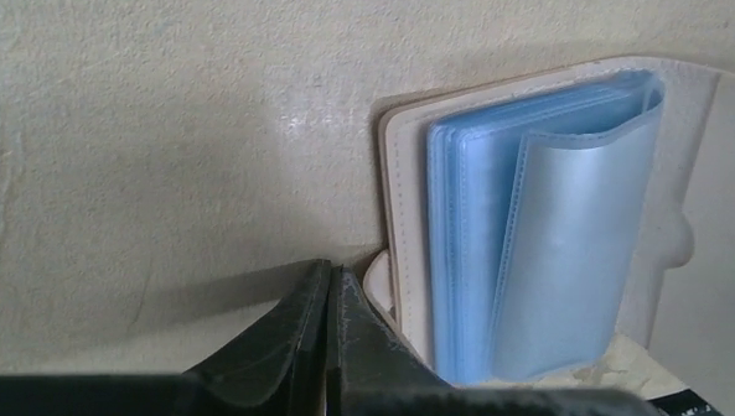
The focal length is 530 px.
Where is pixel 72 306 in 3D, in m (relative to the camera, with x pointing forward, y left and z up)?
(0.130, 0.072, -0.024)

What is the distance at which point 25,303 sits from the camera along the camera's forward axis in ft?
0.41

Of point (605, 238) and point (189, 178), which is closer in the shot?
point (189, 178)

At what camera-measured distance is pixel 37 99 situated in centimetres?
10.5

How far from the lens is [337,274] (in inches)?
5.31

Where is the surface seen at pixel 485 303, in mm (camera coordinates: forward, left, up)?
(162, -35, -29)

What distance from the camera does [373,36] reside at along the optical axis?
12.4 cm

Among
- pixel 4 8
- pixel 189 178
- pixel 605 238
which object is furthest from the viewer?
pixel 605 238

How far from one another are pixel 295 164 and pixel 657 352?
140mm

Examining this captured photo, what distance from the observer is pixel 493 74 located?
140 mm

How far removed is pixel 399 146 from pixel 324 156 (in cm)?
2.0

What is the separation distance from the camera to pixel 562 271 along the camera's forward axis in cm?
14.7

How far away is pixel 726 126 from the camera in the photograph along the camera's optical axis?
143 mm

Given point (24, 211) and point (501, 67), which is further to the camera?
point (501, 67)

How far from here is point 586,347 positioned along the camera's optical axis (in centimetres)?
17.1

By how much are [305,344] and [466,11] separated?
0.09 meters

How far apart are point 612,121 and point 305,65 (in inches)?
3.28

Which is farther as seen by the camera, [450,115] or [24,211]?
[450,115]

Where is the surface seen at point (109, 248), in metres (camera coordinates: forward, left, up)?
(0.126, 0.061, -0.010)

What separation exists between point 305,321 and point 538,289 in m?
0.08

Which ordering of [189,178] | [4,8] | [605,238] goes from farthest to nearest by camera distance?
[605,238], [189,178], [4,8]

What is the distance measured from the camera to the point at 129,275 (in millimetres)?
131

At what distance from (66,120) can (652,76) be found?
0.500ft
